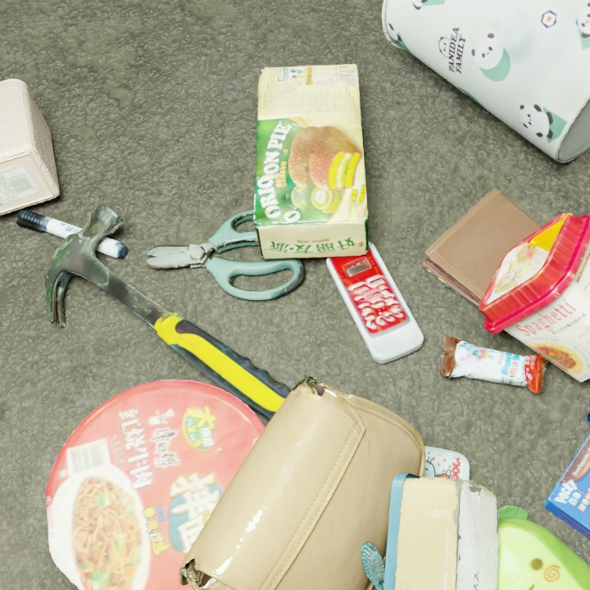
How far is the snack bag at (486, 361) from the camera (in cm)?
72.9
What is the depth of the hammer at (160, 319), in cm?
73.3
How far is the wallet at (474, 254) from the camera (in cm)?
79.0
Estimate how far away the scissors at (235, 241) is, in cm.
78.7
